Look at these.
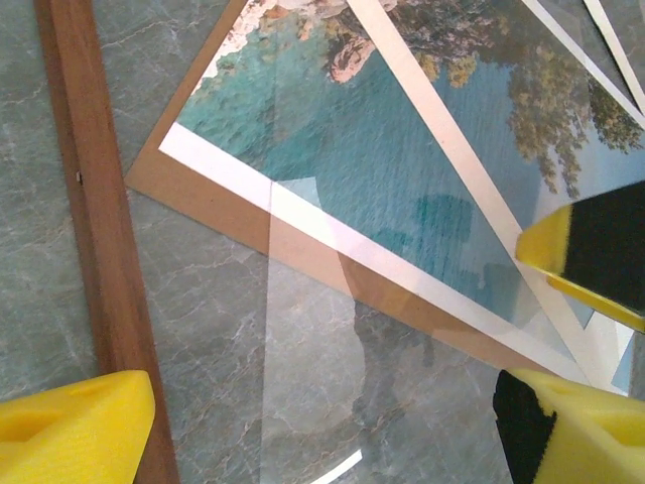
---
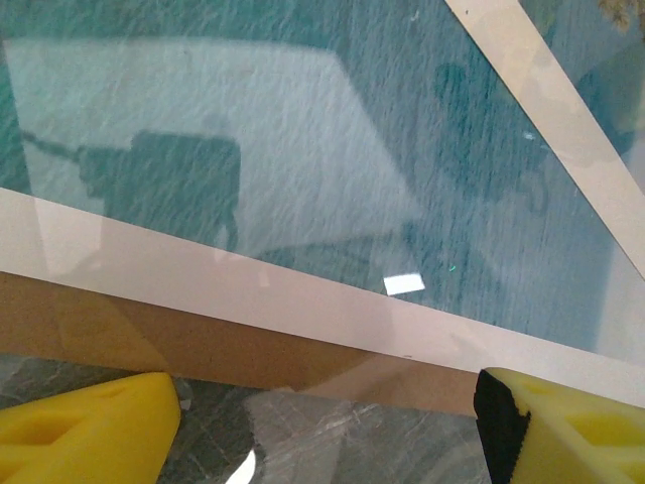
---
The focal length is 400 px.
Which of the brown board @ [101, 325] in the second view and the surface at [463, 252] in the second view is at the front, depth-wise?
the brown board @ [101, 325] in the second view

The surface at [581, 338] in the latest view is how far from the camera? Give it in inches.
5.8 inches

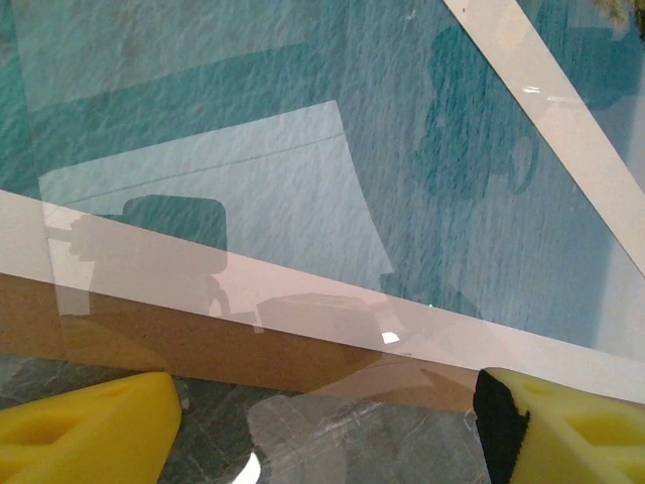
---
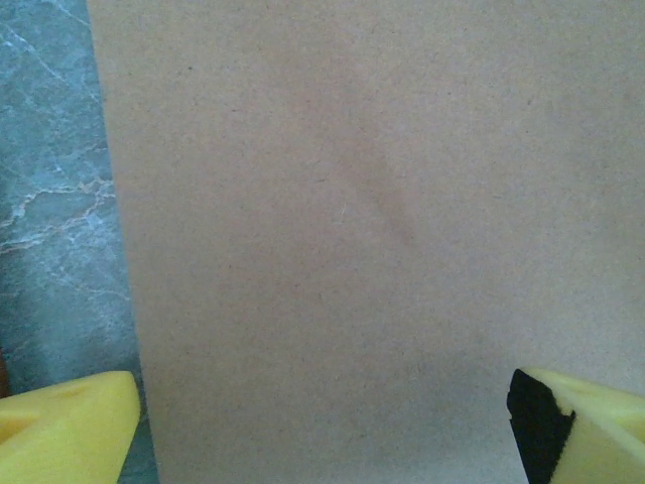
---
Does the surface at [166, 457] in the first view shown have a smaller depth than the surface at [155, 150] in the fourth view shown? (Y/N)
N

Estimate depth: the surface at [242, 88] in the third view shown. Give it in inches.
3.8 inches

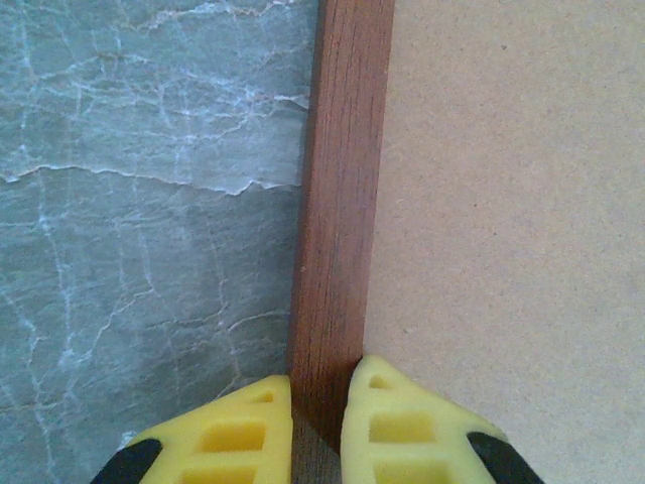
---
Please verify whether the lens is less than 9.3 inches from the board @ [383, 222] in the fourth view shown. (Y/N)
Y

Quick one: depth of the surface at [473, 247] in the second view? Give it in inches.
5.0 inches

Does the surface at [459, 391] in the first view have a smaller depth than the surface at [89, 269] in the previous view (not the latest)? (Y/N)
N

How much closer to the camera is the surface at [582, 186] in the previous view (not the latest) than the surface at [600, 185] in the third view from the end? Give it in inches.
1.6 inches

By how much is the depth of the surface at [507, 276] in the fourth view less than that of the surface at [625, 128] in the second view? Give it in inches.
2.0 inches

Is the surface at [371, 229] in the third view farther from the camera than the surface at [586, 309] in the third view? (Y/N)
N

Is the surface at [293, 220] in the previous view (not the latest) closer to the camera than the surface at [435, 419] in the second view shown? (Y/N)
Y

